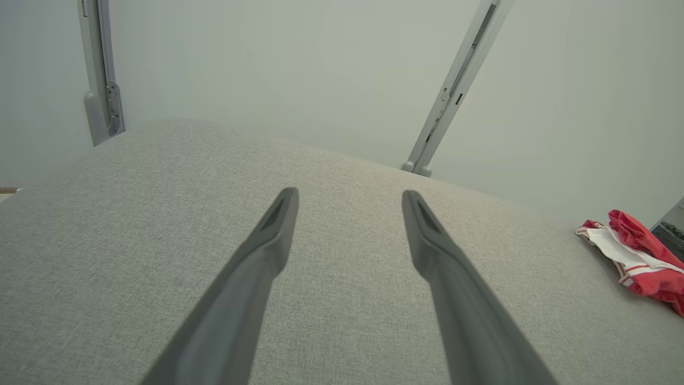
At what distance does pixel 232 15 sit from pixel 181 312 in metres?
0.75

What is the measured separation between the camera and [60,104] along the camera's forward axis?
23.06 inches

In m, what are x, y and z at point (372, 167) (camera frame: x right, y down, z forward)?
(0.057, -0.031, 0.491)

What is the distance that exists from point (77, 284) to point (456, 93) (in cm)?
87.7

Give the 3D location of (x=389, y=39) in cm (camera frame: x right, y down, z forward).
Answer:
(13.0, -39.3, 70.2)

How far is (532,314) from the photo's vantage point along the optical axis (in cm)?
28.8

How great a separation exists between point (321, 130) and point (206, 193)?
1.918 feet

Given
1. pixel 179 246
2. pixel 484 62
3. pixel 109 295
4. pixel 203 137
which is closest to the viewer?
pixel 109 295

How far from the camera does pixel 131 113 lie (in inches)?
32.89

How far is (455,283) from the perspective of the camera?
67 mm

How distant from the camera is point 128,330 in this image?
17.9 centimetres

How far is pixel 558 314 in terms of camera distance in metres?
0.30

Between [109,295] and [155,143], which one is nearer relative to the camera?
[109,295]

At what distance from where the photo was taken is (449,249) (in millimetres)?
75

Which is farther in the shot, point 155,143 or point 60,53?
point 60,53

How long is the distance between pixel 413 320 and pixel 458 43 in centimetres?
73.3

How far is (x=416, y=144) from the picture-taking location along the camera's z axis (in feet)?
2.85

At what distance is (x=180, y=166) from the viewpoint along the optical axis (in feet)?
1.11

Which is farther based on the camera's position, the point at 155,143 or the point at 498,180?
the point at 498,180

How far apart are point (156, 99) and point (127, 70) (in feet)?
0.35

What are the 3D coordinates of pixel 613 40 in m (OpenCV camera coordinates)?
(0.750, -0.396, 0.672)

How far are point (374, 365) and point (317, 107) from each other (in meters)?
0.72

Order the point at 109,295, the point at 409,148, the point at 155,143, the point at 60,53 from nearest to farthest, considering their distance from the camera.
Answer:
the point at 109,295
the point at 155,143
the point at 60,53
the point at 409,148
